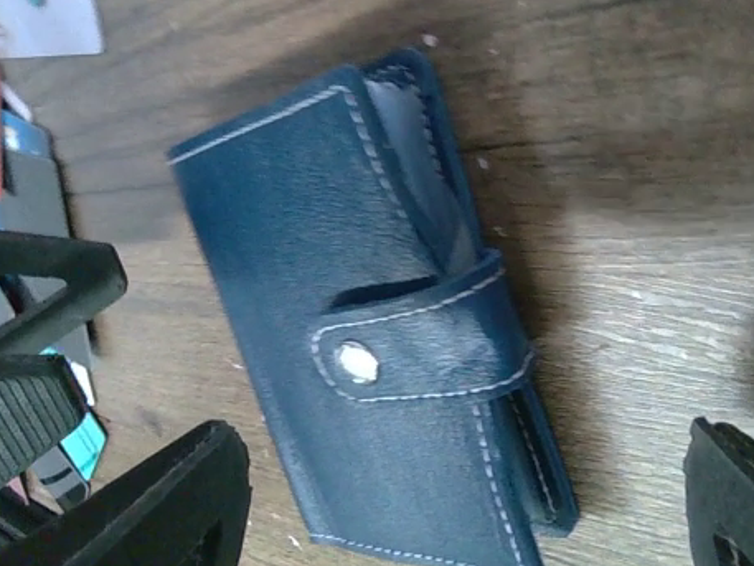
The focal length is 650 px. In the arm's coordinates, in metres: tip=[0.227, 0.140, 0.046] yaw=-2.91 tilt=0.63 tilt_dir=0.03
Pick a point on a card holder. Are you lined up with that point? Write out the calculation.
Card holder: at (388, 352)
Going straight down, the gripper lands at: (574, 362)
Offset right in the image ≈ -0.027 m
Offset up in the image ≈ 0.004 m
Image right, in the arm's axes = (cos(yaw), sin(yaw)) = (cos(-2.91), sin(-2.91)) = (-0.973, -0.230)
Image up, in the arm's axes = (-sin(yaw), cos(yaw)) = (0.230, -0.973)
Move = offset right · image right + offset up · image up = -0.027 · (-0.973, -0.230) + 0.004 · (0.230, -0.973) = (0.027, 0.002) m
New position = tip + move = (0.227, 0.140) + (0.027, 0.002) = (0.254, 0.142) m
Distance to move = √(0.027² + 0.002²) = 0.027 m
Lined up (within 0.02 m)? 0.027 ≥ 0.02, so no
